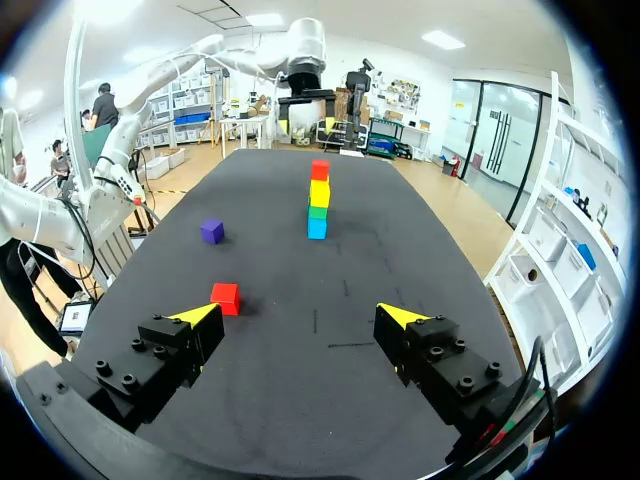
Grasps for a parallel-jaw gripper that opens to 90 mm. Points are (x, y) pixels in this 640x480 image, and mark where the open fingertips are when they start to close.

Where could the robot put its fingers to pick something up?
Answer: [[198, 247], [225, 224]]

